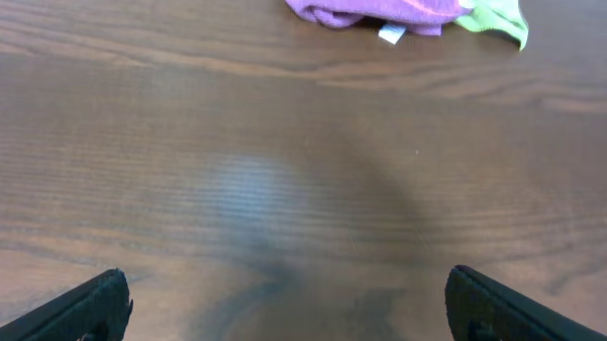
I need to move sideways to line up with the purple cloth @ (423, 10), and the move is 138 millimetres to the right.
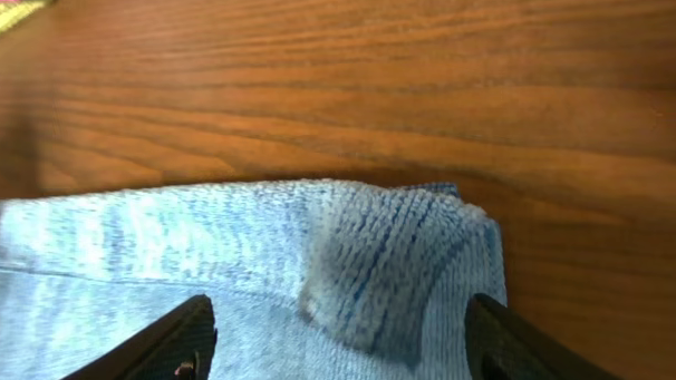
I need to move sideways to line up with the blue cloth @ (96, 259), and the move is 126 millimetres to the left.
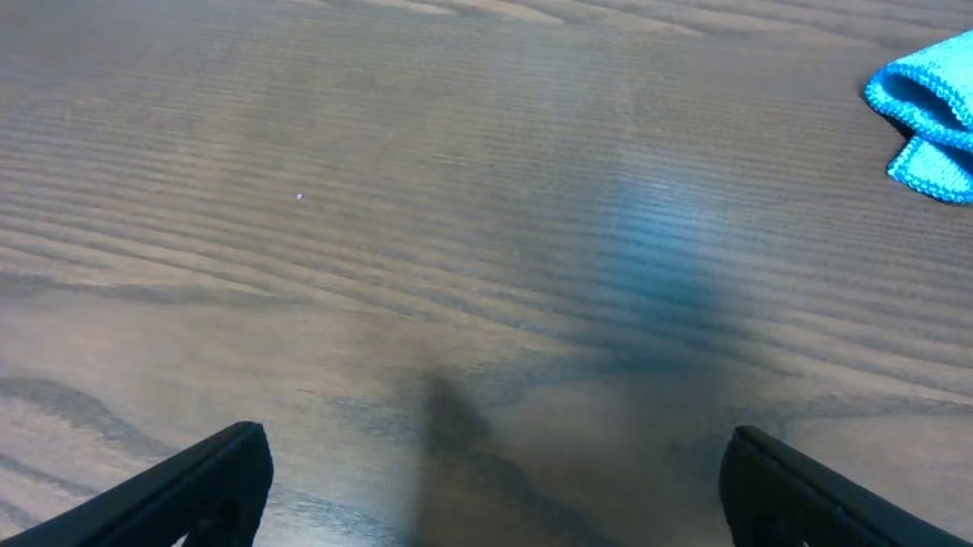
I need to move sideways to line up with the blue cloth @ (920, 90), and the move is 186 millimetres to the right.
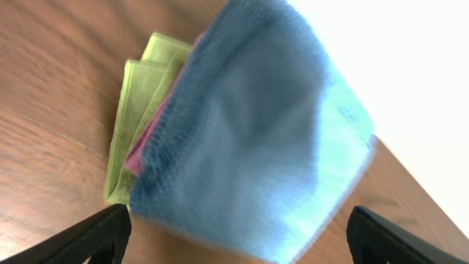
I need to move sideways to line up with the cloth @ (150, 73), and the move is 66 millimetres to the left.
